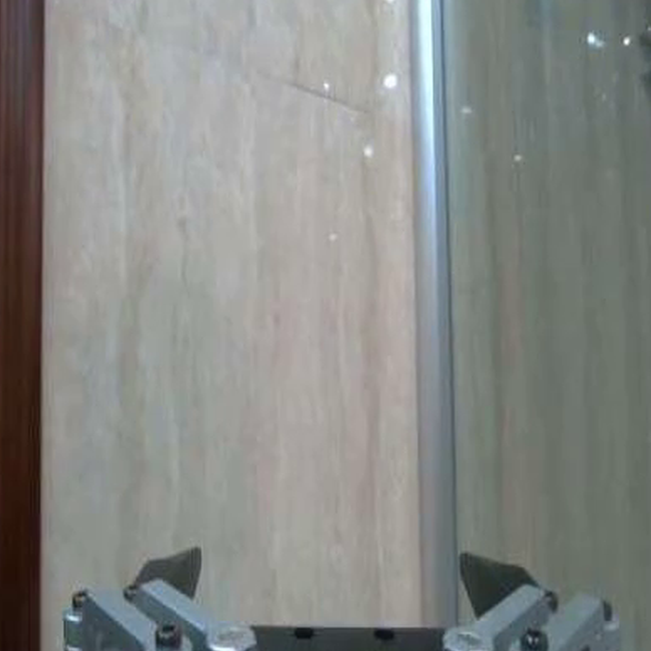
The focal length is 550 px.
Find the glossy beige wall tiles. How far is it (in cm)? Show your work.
Pixel: (247, 230)
Opposite edges: (42, 379), (415, 379)
Size in the image = 415 - 42 = 373 px
Real size ≈ 49.5 cm
Depth = focal length · real size / size in the image = 550 · 49.5 / 373 = 73.0 cm
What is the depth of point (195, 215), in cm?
65.1
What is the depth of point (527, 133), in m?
0.716
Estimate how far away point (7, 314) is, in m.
0.535
